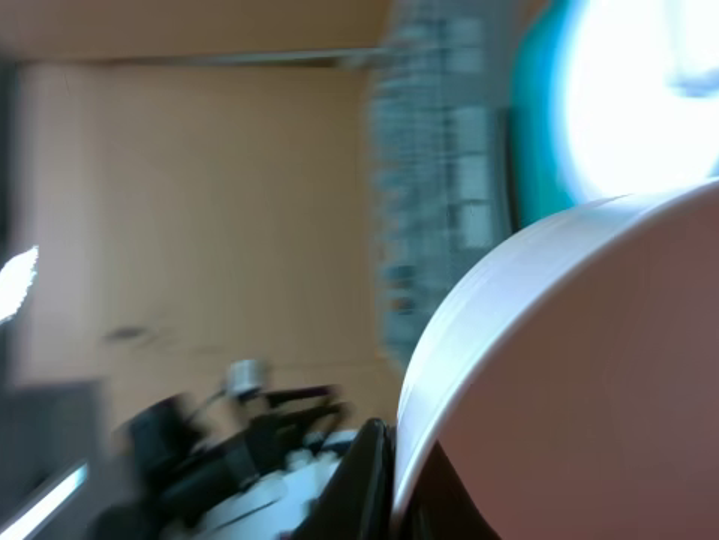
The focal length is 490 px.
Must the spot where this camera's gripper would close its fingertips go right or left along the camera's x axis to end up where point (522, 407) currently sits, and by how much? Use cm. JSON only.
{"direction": "right", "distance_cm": 3.5}

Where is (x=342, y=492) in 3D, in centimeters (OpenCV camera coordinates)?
(-0.2, 3.0, 6.5)

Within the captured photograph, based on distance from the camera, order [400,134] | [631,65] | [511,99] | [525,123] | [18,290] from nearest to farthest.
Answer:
1. [631,65]
2. [525,123]
3. [511,99]
4. [400,134]
5. [18,290]

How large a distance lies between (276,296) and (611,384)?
100.9 centimetres

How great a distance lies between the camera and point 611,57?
33.2 cm

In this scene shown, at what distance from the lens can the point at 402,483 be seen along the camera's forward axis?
0.066 metres

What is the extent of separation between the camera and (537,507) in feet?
0.405

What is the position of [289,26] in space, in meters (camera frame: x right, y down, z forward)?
(-0.115, -0.409, 0.820)

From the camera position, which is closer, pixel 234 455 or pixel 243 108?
pixel 234 455

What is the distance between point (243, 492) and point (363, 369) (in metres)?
0.627

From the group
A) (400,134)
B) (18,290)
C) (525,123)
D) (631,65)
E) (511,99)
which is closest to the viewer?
(631,65)

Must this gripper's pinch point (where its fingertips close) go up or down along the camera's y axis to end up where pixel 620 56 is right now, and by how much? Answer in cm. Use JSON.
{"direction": "up", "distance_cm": 18.3}

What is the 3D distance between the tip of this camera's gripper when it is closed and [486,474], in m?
0.039

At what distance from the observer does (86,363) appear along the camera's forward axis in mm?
1057

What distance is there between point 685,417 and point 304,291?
39.64 inches

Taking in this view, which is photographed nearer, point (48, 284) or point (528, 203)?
point (528, 203)

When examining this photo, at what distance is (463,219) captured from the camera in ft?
1.674

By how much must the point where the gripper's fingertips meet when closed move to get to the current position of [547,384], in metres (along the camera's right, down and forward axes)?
(0.043, -0.004, 0.030)

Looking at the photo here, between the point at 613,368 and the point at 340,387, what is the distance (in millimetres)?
1017

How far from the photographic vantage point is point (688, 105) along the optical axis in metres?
0.268

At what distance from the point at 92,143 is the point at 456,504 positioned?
120.4 centimetres

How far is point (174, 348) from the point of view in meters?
1.079

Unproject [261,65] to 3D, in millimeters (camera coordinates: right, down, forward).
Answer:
(-219, -461, 1109)

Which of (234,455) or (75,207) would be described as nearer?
(234,455)

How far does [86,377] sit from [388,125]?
81.1cm

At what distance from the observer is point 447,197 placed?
0.513m

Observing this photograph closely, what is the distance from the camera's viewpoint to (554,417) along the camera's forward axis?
127 millimetres
